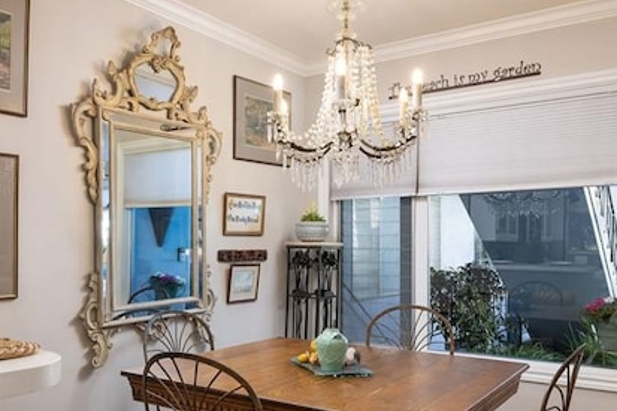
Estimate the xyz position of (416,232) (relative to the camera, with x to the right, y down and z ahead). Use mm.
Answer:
(689, 179, 3963)

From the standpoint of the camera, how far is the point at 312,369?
93.1 inches

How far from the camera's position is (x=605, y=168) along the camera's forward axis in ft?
11.0

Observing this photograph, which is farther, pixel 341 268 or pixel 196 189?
pixel 341 268

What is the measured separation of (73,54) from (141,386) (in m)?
1.50

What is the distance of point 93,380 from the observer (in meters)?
2.69

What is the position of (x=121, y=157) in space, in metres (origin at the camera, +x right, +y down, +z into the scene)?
(-0.89, -0.23, 2.84)

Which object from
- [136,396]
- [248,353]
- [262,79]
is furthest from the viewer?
[262,79]

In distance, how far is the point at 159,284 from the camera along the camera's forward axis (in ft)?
9.98

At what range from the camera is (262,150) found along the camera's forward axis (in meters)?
3.87

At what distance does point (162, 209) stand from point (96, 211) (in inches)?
16.4

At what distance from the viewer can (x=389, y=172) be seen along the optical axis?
3.93 metres

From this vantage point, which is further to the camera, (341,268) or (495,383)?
(341,268)

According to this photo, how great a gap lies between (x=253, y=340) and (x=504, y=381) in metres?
1.79

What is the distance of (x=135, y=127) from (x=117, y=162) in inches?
8.2

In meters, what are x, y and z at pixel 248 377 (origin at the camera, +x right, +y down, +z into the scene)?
(-0.23, 0.66, 2.27)

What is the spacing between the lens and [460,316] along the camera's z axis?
151 inches

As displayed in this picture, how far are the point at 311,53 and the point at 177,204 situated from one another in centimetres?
154

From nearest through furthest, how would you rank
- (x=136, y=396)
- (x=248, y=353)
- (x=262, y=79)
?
(x=136, y=396) < (x=248, y=353) < (x=262, y=79)

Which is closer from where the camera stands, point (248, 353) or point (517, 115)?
point (248, 353)

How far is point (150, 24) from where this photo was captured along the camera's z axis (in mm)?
3105

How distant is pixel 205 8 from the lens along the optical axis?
3292mm

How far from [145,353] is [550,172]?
2.40 metres
